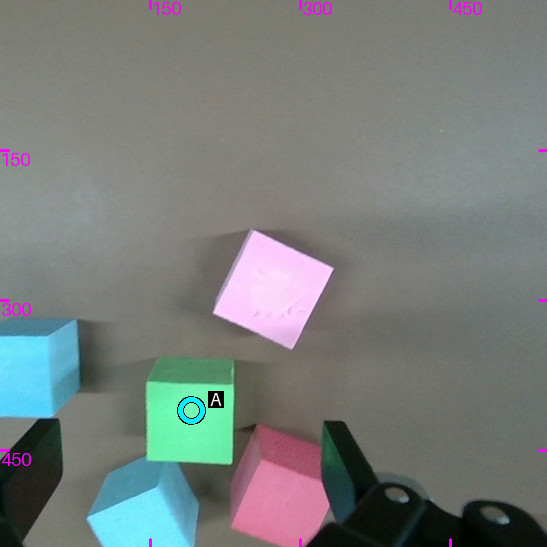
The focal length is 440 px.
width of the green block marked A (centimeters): 6.3
